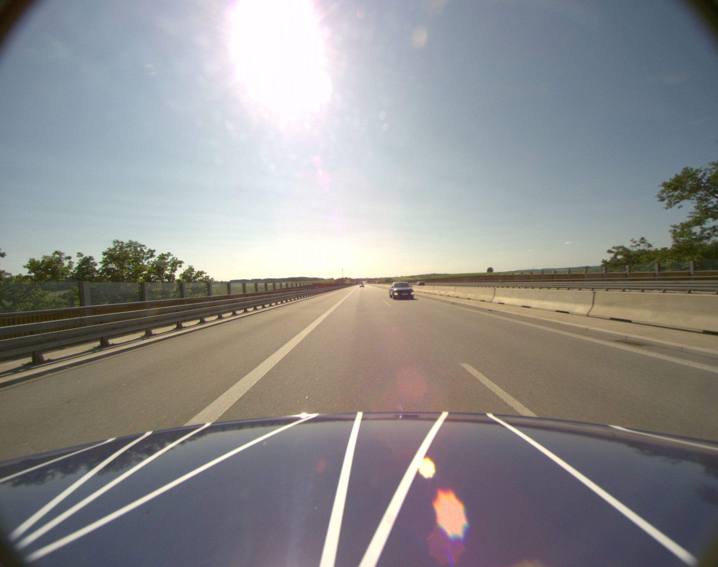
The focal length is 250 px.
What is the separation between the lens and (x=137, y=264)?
17505mm

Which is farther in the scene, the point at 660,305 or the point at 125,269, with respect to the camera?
the point at 125,269

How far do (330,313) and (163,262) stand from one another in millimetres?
13175

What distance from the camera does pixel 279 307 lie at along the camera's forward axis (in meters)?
17.9

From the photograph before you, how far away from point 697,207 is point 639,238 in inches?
652

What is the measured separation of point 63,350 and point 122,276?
12.8m

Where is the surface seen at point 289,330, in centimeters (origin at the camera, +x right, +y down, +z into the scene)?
(-258, 160, 914)

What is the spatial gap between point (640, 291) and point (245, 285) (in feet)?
94.9

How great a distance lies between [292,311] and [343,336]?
28.9 feet

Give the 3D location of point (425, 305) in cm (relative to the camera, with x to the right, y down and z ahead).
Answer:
(430, 128, 1664)

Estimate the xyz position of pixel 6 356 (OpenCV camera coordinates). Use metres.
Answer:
(-6.45, 1.27, 4.60)

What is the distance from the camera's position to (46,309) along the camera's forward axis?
1530 cm

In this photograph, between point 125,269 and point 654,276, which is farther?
point 654,276

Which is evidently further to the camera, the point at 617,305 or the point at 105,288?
the point at 105,288

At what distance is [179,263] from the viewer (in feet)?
59.8

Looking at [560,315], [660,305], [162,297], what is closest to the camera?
[660,305]

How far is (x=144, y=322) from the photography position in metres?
9.05

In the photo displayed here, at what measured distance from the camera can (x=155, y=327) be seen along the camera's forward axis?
7.82 meters

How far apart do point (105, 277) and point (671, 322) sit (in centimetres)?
2445

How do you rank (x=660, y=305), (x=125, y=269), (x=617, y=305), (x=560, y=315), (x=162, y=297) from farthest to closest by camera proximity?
(x=162, y=297), (x=125, y=269), (x=560, y=315), (x=617, y=305), (x=660, y=305)

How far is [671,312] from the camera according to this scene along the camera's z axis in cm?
606

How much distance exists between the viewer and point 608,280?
22.6m

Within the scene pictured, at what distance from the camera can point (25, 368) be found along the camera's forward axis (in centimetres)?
529
